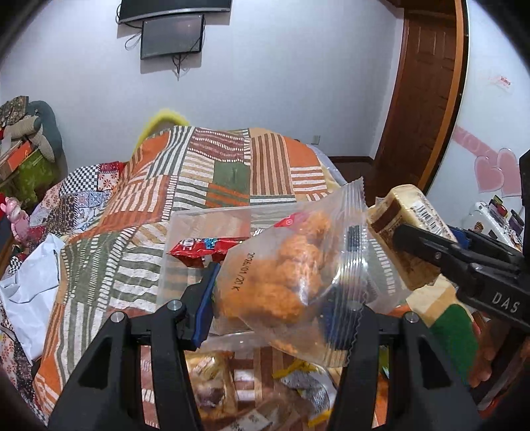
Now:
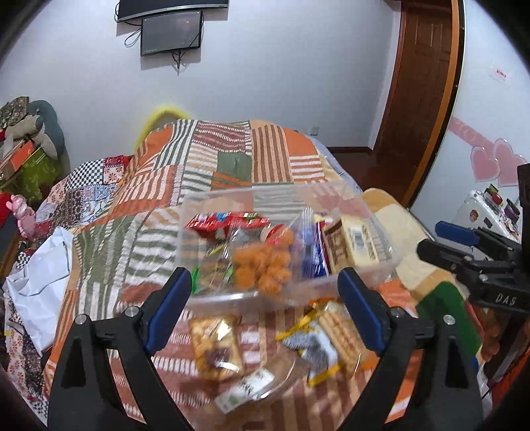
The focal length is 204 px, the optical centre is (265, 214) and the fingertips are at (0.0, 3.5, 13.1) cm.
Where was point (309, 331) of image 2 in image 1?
[309, 371]
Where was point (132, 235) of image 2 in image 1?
[117, 253]
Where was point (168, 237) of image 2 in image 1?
[156, 257]
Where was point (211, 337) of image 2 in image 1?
[201, 376]
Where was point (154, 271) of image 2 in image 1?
[139, 295]
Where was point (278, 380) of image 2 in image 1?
[274, 424]
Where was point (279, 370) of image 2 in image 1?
[276, 412]
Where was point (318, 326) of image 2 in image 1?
[320, 366]
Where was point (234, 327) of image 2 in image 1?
[226, 365]
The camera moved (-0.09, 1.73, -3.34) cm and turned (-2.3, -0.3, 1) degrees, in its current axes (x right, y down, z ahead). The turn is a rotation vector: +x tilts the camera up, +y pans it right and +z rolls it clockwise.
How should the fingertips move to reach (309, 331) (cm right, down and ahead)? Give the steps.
Same point in image 1: (309, 371)
Lens distortion: too large to triangulate
Depth by eye ≈ 18.8 cm
Right of the camera ≈ 4.7 cm
Down from the camera ≈ 12.4 cm
Offset = (right, down, depth) - fingertips = (4.7, 12.4, 18.8) - (0.0, 3.5, 13.1) = (4.7, 8.9, 5.7) cm
Between the fingers? no
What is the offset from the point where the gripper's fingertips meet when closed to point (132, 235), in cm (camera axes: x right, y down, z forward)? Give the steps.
Same point in image 1: (117, 253)
Lens distortion: too large to triangulate
Depth by eye ≈ 26.5 cm
Right of the camera ≈ -20.6 cm
Down from the camera ≈ 3.2 cm
Offset = (right, down, depth) - fingertips = (-20.6, 3.2, 26.5) - (0.0, 3.5, 13.1) = (-20.6, -0.3, 13.4) cm
Between the fingers? no
